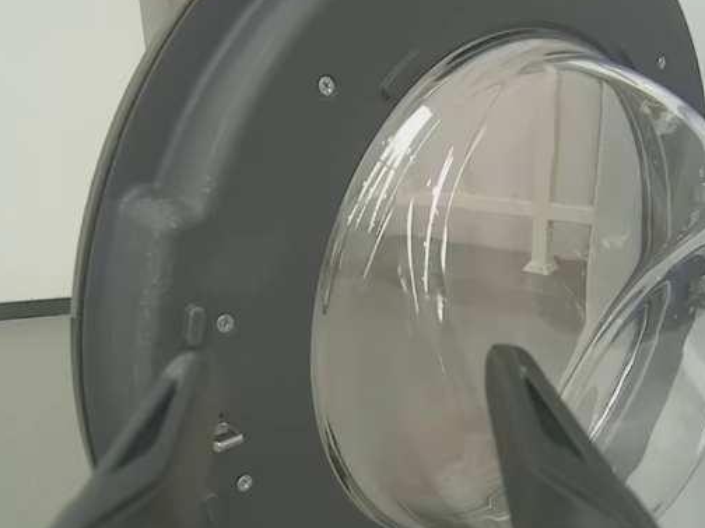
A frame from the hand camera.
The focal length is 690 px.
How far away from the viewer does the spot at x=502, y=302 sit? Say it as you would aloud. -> Thirteen inches
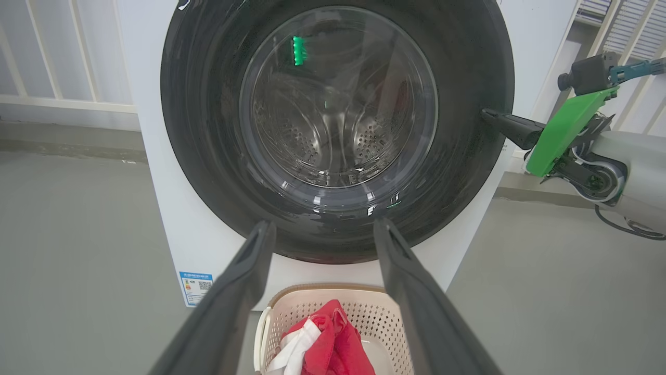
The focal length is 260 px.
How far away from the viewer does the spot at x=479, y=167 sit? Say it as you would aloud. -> Fourteen inches
